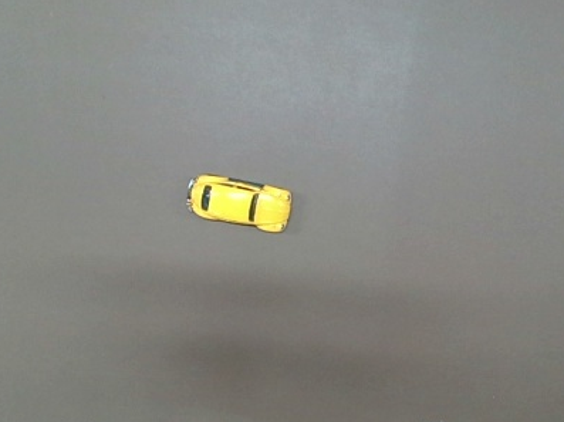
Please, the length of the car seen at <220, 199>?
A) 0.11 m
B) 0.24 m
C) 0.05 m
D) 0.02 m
A) 0.11 m

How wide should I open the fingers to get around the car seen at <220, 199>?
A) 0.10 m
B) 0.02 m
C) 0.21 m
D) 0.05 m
D) 0.05 m

